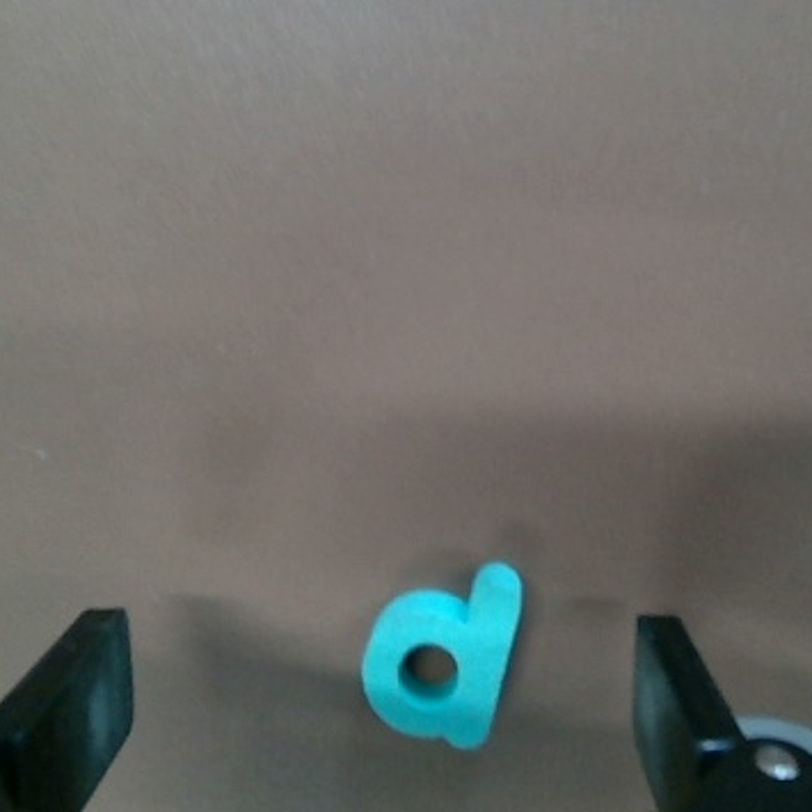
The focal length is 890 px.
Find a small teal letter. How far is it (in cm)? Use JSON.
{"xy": [476, 627], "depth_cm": 15.1}
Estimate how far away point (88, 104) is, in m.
0.16
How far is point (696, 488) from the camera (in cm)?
15.1
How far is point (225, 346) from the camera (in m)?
0.16
